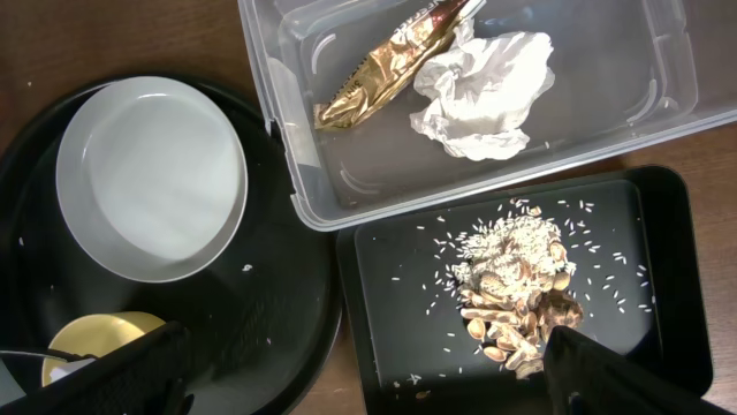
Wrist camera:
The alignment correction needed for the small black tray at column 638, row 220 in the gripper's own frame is 23.2 cm to the right and 7.1 cm down.
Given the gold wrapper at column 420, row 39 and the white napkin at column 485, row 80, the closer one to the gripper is the white napkin.
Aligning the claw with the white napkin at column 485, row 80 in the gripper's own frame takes 8.7 cm to the right and 4.2 cm up.
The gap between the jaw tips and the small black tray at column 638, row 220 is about 32.3 cm.
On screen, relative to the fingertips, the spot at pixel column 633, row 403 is lower.
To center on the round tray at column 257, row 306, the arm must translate left.
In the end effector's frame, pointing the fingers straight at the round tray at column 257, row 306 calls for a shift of 10.4 cm to the left and 16.1 cm down.
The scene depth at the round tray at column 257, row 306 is 35.4 cm.
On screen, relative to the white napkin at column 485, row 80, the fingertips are lower.
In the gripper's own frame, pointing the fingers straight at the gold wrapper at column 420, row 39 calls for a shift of 4.3 cm to the right and 6.9 cm up.
